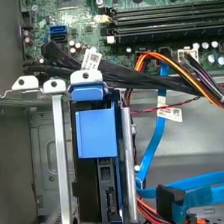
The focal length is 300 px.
the disk near 96,135 observed depth:
163 mm
the metal drive cage near 34,163 distance to camera:
317 mm
point 87,197 z-depth:
168 mm
point 150,6 depth estimate:
299 mm
distance from camera to point 78,138:
162 mm
which farther point 159,7 or point 99,174:
point 159,7
depth reading for point 202,126:
320 mm
point 1,6 observed depth:
249 mm
